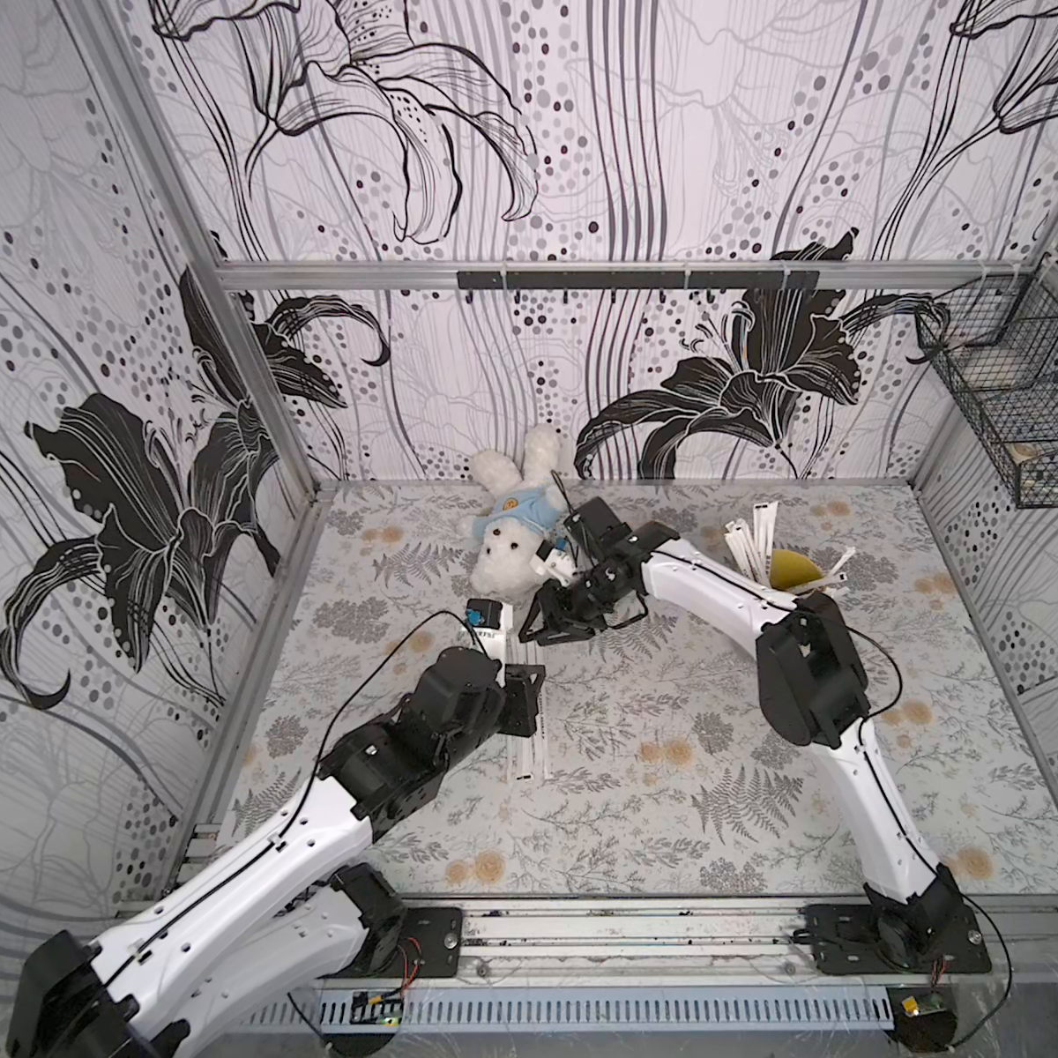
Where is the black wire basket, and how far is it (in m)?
(1057, 391), 0.910 m
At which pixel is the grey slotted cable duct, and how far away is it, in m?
(681, 1009), 0.713 m
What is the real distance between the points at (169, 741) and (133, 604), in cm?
21.0
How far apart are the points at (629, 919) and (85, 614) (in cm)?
72.2
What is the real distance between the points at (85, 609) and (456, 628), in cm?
43.2
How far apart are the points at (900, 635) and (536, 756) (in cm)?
60.4
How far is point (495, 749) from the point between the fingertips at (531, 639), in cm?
16.1
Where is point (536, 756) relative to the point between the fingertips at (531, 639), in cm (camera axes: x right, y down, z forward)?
1.0, 15.6, -3.6
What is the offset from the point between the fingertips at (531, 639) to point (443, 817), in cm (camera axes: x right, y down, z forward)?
-11.0, 22.5, -7.7
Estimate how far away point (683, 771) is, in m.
0.887
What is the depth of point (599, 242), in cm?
92.7
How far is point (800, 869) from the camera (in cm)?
80.5
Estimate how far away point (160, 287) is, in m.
0.843
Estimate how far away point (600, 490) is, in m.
1.239
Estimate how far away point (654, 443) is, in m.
1.214
